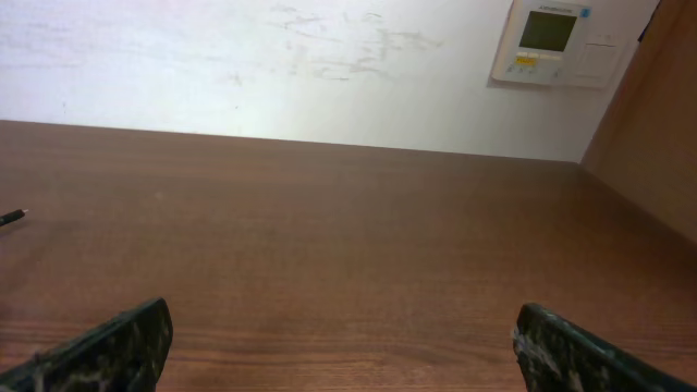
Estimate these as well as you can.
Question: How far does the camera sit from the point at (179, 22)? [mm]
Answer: 509 mm

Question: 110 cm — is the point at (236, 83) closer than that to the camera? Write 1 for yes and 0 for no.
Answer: 1

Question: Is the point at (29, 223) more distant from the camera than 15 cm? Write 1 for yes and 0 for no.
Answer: 1

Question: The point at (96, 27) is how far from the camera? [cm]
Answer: 50.4 cm

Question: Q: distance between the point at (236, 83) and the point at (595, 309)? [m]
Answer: 0.555 m

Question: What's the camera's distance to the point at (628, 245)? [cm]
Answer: 46.0 cm

